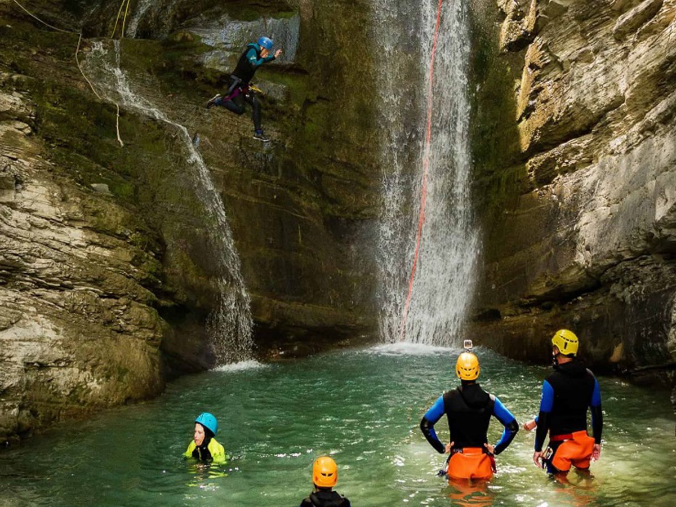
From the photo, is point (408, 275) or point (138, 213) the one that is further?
point (408, 275)

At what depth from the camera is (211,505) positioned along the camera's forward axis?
18.9 feet

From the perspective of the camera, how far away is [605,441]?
7.11 metres

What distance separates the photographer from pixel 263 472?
667 centimetres

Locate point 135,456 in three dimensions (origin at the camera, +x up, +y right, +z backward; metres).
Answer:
(-2.43, -2.42, -7.34)

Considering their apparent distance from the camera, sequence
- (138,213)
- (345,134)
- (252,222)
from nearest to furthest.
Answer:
(138,213) → (252,222) → (345,134)

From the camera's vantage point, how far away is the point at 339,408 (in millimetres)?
9484

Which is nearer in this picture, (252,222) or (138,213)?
(138,213)

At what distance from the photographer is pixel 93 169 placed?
11681 mm

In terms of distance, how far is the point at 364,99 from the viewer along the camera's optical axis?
17216 millimetres

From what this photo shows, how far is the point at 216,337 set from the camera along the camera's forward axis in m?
13.1

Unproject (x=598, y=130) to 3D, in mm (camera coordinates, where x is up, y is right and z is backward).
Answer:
(2277, 4819, -11326)

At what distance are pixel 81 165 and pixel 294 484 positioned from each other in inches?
308

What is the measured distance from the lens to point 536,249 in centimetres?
1249

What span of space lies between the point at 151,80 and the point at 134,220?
5044mm

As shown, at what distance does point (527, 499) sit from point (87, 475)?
180 inches

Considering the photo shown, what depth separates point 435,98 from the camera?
17.2m

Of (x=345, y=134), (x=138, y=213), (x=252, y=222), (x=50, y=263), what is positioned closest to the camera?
(x=50, y=263)

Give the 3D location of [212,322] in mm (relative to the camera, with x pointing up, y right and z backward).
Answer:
(-1460, -2664, -12986)

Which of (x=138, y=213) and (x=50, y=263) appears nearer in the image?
(x=50, y=263)

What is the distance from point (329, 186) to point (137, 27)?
6916 millimetres

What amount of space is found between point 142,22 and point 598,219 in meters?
13.1

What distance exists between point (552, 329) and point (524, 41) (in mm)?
6805
